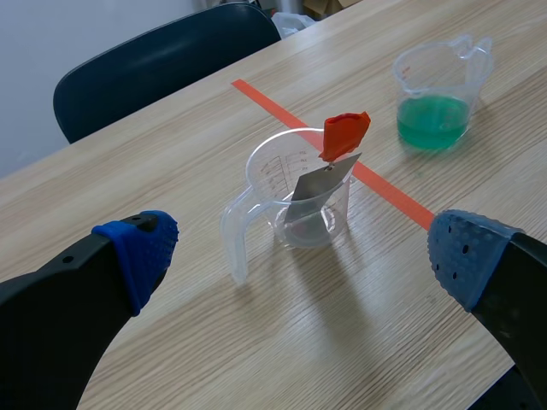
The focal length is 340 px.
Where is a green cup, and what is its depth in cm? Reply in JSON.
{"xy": [436, 90], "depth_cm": 32.5}
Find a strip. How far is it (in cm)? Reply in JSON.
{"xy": [300, 192], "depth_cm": 25.5}
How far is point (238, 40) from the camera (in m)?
0.639
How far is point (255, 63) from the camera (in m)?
0.600
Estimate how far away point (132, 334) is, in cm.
30.8
